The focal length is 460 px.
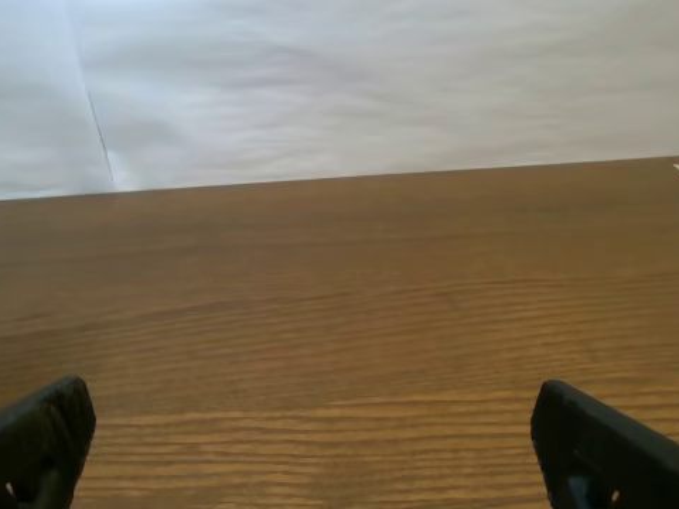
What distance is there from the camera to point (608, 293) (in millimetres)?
415

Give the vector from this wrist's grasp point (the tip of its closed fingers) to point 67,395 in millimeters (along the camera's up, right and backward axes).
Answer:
(4, -47, 13)

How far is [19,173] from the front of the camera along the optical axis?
0.586m

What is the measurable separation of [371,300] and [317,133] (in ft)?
0.923

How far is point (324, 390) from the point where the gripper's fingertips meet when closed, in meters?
0.232

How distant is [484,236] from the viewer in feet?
1.630

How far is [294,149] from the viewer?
609 mm

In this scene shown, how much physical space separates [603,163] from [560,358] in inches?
16.70

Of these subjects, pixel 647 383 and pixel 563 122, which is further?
pixel 563 122

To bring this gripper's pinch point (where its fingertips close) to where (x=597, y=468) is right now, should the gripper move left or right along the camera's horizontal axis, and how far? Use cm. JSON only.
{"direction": "right", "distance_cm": 4.9}

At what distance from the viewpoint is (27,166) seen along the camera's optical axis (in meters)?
0.583

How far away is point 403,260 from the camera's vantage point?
18.17 inches

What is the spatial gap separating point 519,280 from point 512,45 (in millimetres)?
309

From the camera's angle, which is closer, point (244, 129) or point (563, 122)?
point (244, 129)

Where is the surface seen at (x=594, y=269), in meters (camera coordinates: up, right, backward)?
(-0.014, 0.236, -0.445)

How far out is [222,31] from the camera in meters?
0.523

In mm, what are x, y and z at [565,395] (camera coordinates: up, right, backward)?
(-27, 43, -91)

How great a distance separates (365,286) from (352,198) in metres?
0.185

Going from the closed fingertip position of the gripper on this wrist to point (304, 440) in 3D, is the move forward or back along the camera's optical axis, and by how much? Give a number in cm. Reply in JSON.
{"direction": "forward", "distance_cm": 18.8}

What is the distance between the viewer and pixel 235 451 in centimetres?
28.0

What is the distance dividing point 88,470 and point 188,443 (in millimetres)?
60

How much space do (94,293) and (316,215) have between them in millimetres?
251

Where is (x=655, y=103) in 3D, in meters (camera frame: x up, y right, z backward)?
(0.197, 0.413, -0.633)

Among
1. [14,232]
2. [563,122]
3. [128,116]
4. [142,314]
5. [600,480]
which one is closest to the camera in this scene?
[600,480]

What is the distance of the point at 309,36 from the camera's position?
0.536m

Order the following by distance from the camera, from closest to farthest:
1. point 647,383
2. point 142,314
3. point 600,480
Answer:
point 600,480 → point 647,383 → point 142,314

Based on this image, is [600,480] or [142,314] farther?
[142,314]
